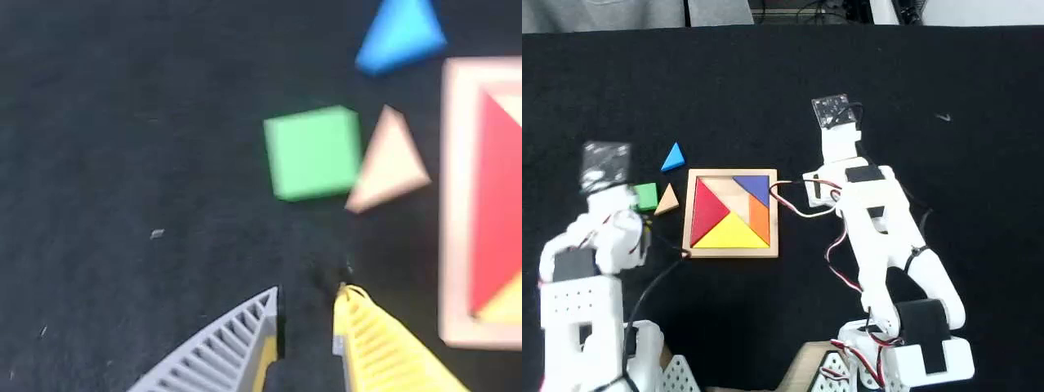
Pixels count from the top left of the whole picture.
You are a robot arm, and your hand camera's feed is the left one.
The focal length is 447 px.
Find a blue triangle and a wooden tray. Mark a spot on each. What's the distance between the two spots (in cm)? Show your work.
Blue triangle: pixel (400, 38), depth ≈ 19.0 cm
Wooden tray: pixel (455, 196), depth ≈ 18.4 cm
Difference in the image plane ≈ 7.0 cm
Depth difference = 19.0 − 18.4 = 0.6 cm
Distance = √(difference in the image plane² + depth difference²) = √(7.0² + 0.6²) = 7.0 cm
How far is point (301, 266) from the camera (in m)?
0.19
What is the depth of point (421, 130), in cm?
19.3
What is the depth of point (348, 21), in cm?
20.1
